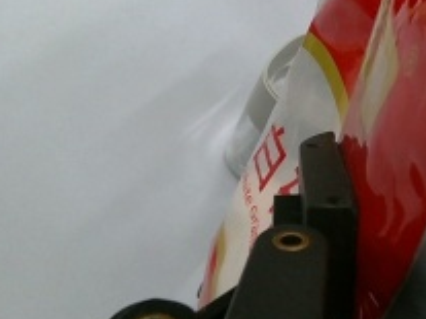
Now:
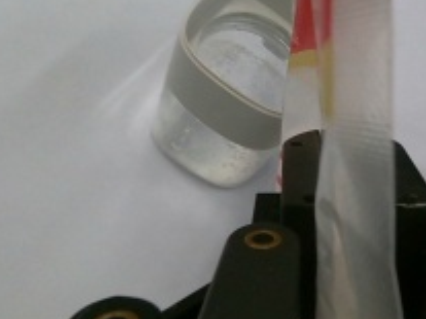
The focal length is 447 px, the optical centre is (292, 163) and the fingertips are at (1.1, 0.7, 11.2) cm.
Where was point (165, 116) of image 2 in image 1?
[239, 140]
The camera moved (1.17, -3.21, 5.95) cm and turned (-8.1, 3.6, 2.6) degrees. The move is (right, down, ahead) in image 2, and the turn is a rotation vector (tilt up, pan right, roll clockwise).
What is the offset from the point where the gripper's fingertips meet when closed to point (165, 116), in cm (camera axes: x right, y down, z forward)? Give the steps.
Match in image 1: (239, 140)
Lens distortion: small
With the camera's turn undone = (239, 140) rotated by (8.1, -3.6, -2.6) degrees = (207, 78)
Parallax in x = 207 - 165 = 42 px
Pixels from centre = 207 - 292 = -85 px
Depth = (focal length * move right - pixels from centre * move ahead) / parallax = (447 * 1.17 - (-85) * 5.95) / 42 = (522.99 - (-505.75)) / 42 = 1028.74 / 42 = 24.5 cm
Right of the camera = (x - centre x) * depth / focal length = (165 - 292) * 24.5 / 447 = -7.0 cm
Down from the camera = (y - centre y) * depth / focal length = (116 - 163) * 24.5 / 447 = -2.6 cm
Offset = (right, down, depth) - fingertips = (-7.0, -2.6, 24.5) - (1.1, 0.7, 11.2) = (-8.1, -3.3, 13.3) cm
Is that point where the fingertips would close? no
